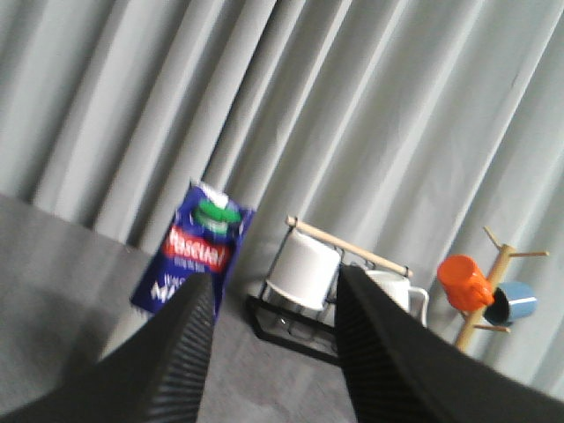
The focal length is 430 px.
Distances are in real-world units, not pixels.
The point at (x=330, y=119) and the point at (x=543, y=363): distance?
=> ~0.694 meters
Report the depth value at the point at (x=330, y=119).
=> ~0.754 meters
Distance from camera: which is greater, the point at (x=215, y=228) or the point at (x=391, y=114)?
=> The point at (x=391, y=114)
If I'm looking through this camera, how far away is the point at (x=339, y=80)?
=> ~0.756 meters
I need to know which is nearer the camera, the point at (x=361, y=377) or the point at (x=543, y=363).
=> The point at (x=361, y=377)
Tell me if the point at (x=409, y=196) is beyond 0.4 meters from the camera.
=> Yes
